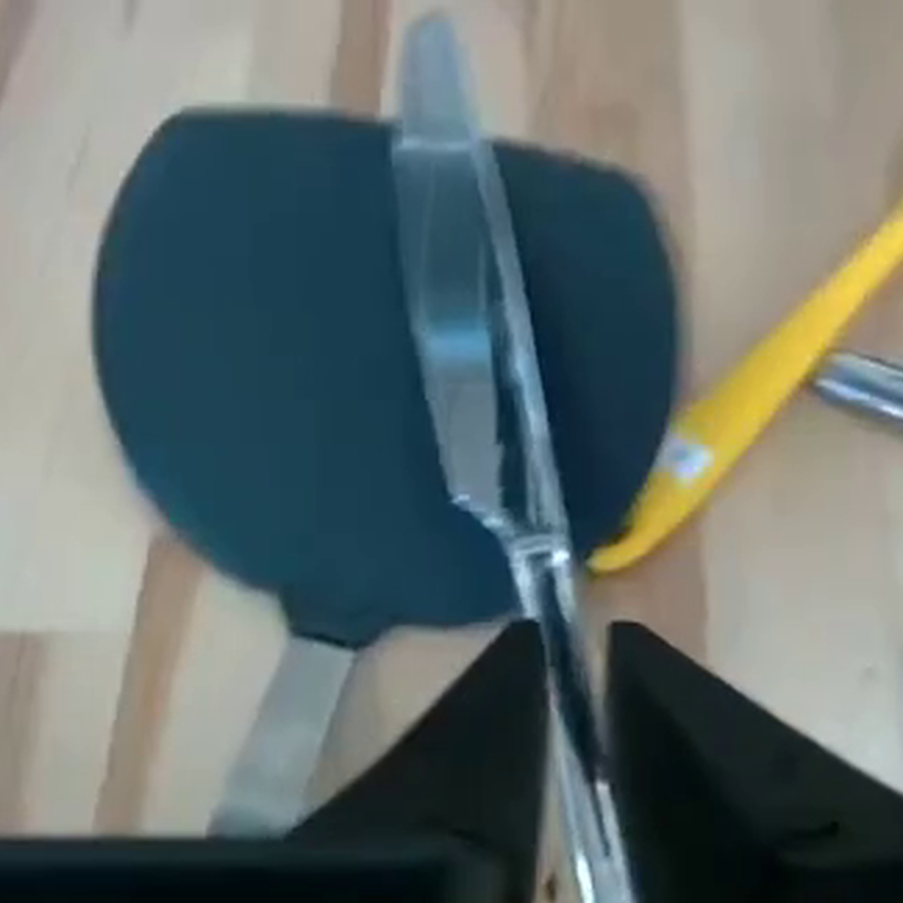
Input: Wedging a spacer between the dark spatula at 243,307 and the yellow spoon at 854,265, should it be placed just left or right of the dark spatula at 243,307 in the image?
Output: right
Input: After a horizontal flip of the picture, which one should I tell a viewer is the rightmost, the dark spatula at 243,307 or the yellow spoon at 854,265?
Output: the dark spatula
